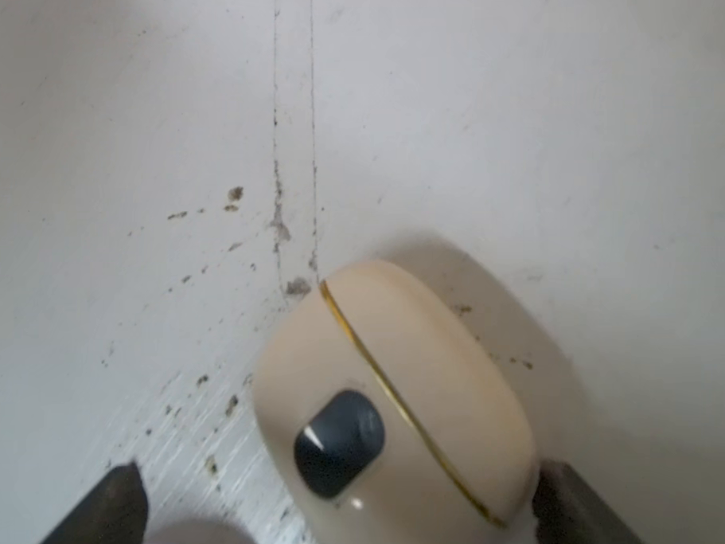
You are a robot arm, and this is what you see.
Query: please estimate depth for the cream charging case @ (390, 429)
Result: about 3.9 in
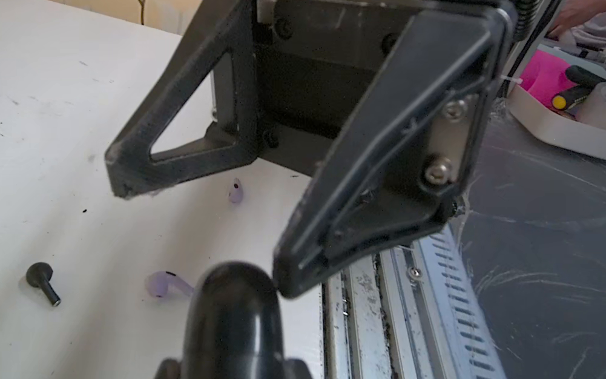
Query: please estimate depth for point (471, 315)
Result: about 14.3 in
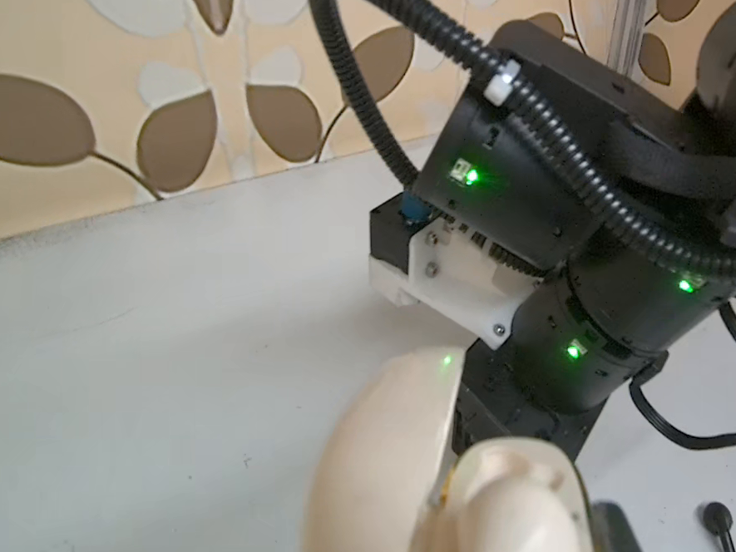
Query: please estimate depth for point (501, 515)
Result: about 2.6 in
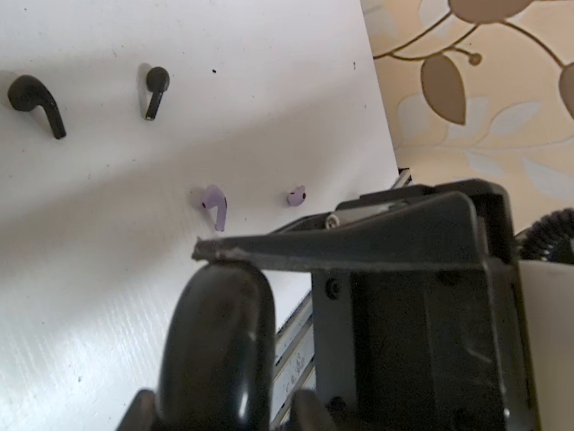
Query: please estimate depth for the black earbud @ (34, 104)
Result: about 7.1 in
